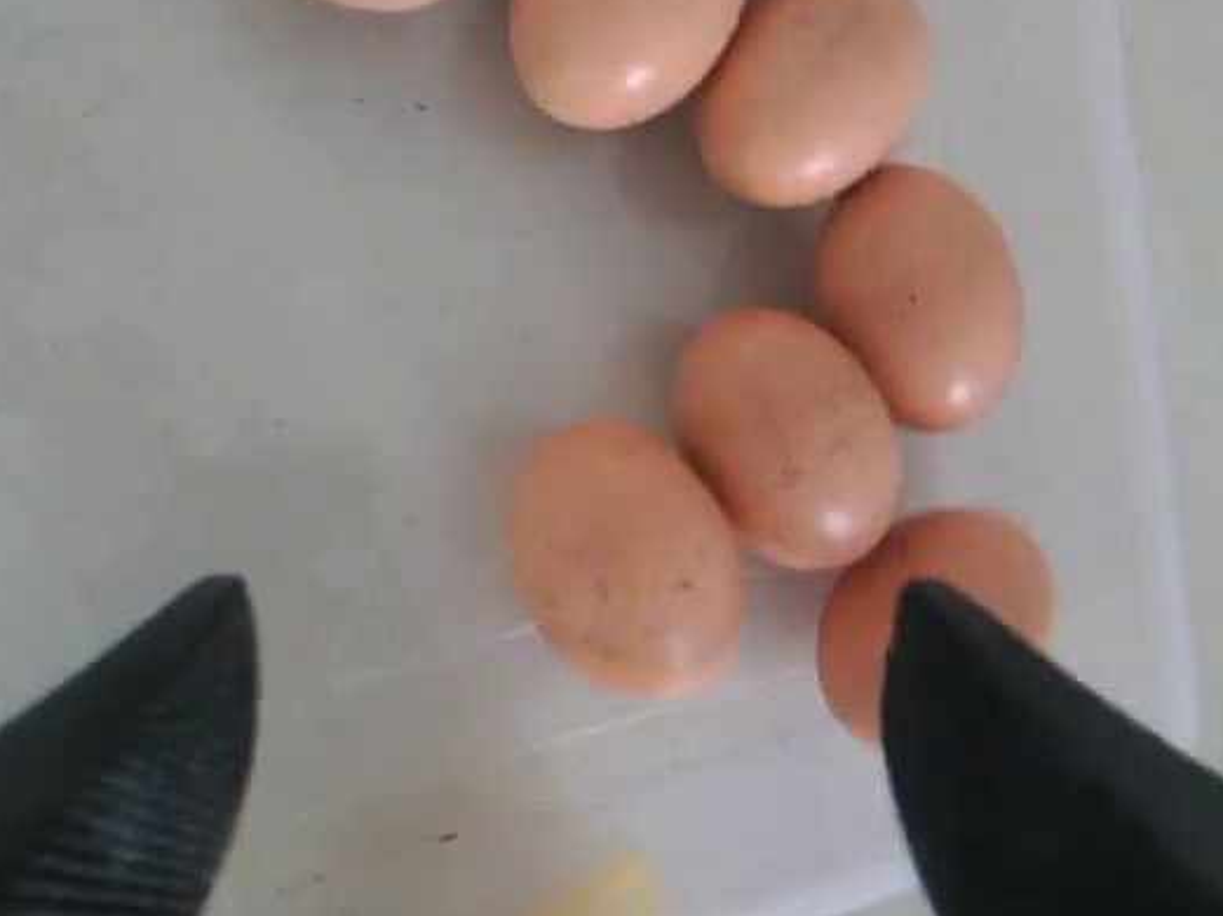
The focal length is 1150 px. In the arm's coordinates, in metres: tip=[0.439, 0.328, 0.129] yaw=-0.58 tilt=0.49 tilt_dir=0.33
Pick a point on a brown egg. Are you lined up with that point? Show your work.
Brown egg: pixel (627, 574)
Where the gripper would land: (381, 516)
Error right in the image ≈ 0.037 m
Error up in the image ≈ -0.006 m
Image right, in the arm's axes = (cos(yaw), sin(yaw)) = (cos(-0.58), sin(-0.58)) = (0.836, -0.548)
Image up, in the arm's axes = (-sin(yaw), cos(yaw)) = (0.548, 0.836)
Move = error right × image right + error up × image up = 0.037 × (0.836, -0.548) + (-0.006) × (0.548, 0.836) = (0.028, -0.025) m
Goal = tip + move = (0.439, 0.328) + (0.028, -0.025) = (0.467, 0.303) m
Distance to move = √(0.028² + (-0.025)²) = 0.038 m
Lined up (within 0.02 m)? 0.038 ≥ 0.02, so no
